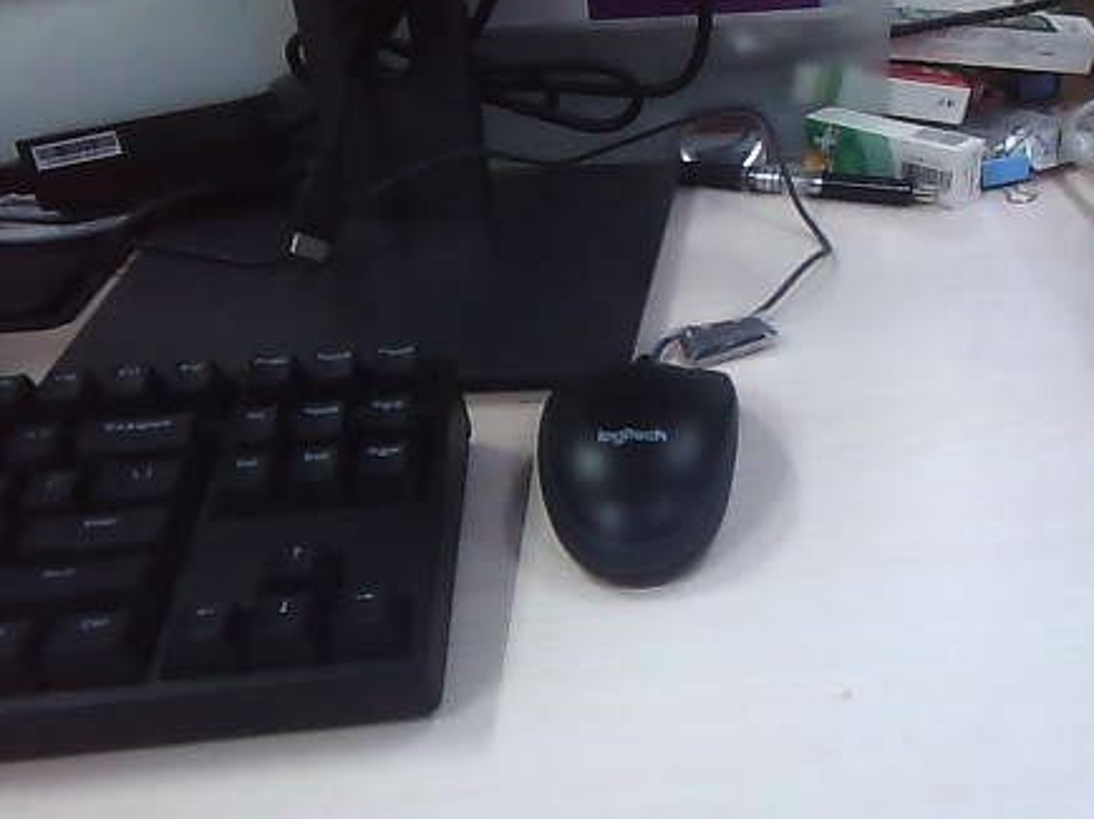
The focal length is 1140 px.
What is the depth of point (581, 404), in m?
0.35
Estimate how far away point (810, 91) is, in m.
0.58
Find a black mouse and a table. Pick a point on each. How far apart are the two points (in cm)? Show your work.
Black mouse: pixel (641, 464), depth ≈ 32.5 cm
Table: pixel (966, 769), depth ≈ 27.0 cm
Gap across the image ≈ 10.8 cm
Depth gap = 32.5 - 27.0 = 5.5 cm
Total distance = sqrt(gap across the image^2 + depth gap^2) = sqrt(10.8^2 + 5.5^2) = 12.1 cm
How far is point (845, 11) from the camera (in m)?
0.56
